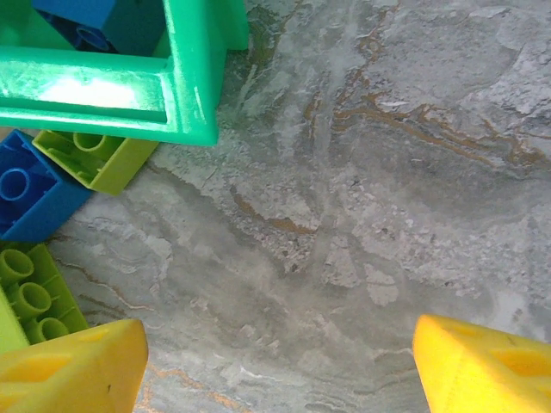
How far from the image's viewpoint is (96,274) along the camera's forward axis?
143mm

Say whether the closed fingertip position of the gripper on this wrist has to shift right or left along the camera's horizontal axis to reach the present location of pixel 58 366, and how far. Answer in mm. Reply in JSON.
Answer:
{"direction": "left", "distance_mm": 48}

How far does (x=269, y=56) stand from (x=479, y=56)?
9.0 centimetres

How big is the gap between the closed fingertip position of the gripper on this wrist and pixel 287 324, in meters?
0.040

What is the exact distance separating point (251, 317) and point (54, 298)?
8.2 centimetres

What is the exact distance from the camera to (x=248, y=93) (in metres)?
0.149

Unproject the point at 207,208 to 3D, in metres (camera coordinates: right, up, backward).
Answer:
(-0.030, -0.001, -0.143)

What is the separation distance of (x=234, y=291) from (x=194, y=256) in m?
0.022

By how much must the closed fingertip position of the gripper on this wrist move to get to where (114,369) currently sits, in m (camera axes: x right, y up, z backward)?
(-0.039, -0.003, 0.015)

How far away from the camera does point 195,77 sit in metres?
0.101

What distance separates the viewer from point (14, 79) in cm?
11.4

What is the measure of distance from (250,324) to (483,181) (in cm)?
10.9

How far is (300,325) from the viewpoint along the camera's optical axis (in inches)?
5.16

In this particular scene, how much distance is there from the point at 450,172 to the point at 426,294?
0.163 ft

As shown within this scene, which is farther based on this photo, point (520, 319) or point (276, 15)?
point (276, 15)

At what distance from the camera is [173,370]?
5.24 inches

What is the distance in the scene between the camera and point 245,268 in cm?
13.7

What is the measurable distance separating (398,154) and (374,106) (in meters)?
0.023

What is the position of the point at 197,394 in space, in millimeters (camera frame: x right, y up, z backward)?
(-31, -74, -131)

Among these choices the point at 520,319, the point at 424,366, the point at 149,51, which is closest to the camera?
the point at 424,366

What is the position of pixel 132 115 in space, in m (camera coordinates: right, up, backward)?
(-0.050, 0.031, -0.115)

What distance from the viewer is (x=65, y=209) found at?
0.453ft

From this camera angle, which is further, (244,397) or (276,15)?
(276,15)

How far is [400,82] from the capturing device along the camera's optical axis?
143 mm

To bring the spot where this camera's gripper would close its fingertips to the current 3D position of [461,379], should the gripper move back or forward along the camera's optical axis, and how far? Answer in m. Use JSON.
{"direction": "back", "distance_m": 0.022}

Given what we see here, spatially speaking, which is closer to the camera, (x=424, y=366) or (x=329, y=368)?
(x=424, y=366)

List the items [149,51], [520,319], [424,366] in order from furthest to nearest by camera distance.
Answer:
[149,51] > [520,319] > [424,366]
